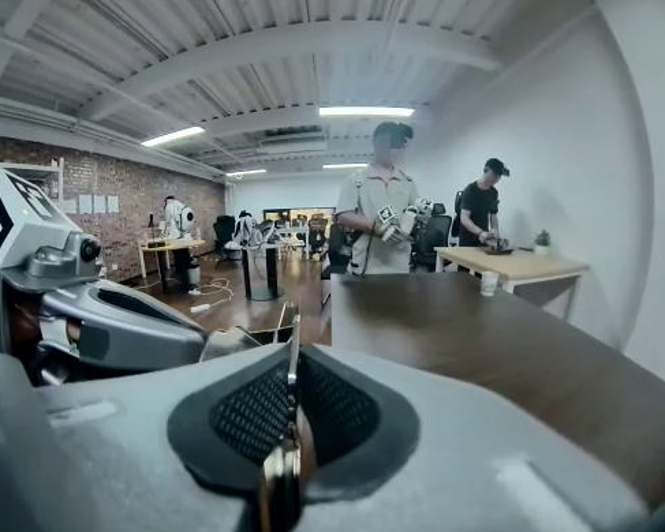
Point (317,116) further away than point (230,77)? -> Yes.
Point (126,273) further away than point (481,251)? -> Yes.
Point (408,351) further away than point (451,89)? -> No.
